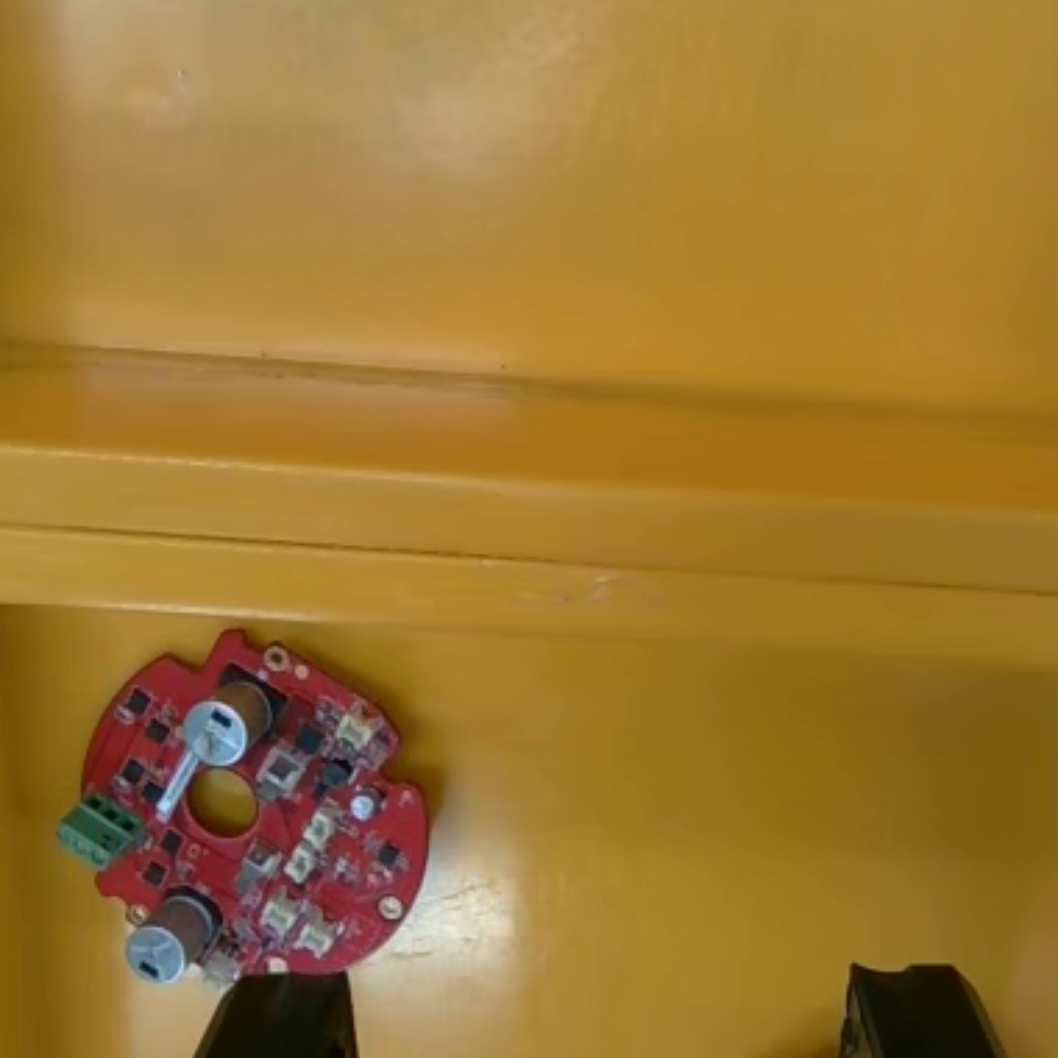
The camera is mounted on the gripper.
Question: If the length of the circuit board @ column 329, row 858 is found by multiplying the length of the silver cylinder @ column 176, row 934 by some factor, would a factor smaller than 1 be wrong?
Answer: yes

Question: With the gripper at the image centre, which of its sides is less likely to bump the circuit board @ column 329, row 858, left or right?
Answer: right

